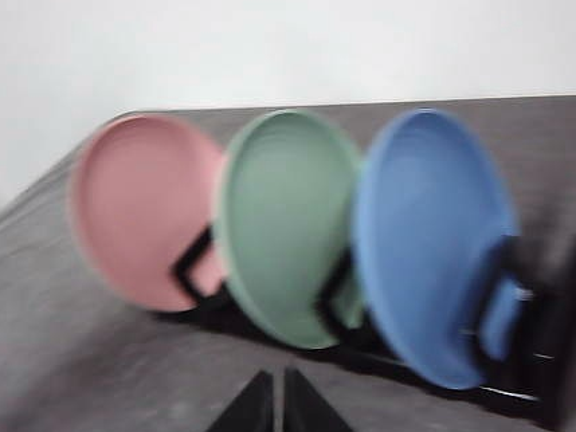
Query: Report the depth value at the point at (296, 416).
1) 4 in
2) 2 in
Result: 1) 4 in
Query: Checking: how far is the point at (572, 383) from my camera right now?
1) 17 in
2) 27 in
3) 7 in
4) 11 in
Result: 1) 17 in
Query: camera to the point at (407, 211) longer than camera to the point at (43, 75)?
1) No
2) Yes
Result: 1) No
